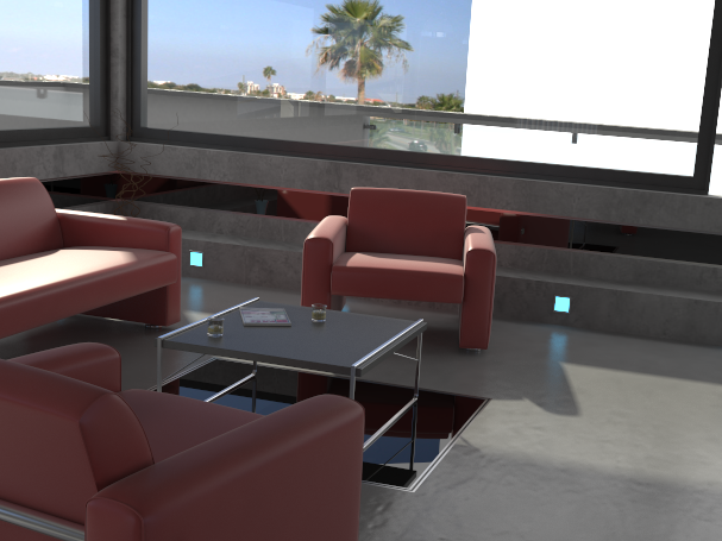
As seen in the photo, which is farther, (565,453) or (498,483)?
(565,453)

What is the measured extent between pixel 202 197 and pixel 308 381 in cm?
329

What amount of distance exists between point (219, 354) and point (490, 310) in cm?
222

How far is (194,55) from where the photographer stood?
8700 millimetres

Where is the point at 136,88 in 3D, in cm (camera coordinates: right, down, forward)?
(-183, -148, 886)

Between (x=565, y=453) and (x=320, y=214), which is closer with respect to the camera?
(x=565, y=453)

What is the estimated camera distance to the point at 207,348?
4.73 m

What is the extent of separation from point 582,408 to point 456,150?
3.09 m

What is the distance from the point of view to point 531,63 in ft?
25.5

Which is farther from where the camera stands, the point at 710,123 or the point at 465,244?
the point at 710,123

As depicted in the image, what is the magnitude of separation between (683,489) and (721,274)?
129 inches

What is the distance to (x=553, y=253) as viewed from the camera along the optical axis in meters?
7.74

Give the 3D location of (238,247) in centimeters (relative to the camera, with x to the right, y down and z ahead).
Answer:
(-93, -17, 819)

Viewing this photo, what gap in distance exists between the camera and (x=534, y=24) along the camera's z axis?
25.4 feet

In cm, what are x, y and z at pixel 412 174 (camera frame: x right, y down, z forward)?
(39, -73, 803)

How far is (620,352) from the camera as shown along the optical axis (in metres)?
6.72

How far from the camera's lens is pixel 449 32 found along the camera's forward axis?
796 cm

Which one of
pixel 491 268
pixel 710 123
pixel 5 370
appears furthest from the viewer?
pixel 710 123

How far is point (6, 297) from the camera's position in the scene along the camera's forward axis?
199 inches

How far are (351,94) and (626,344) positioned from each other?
2.94 meters

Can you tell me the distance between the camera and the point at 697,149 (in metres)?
7.41

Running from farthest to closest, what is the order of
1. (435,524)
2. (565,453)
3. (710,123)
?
(710,123), (565,453), (435,524)

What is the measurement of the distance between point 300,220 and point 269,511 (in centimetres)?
568
